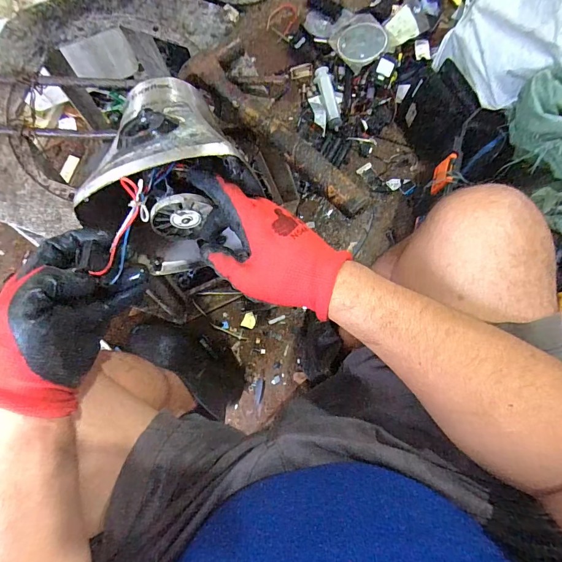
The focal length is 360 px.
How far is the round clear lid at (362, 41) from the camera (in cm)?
84.5
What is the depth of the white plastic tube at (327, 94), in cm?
84.5
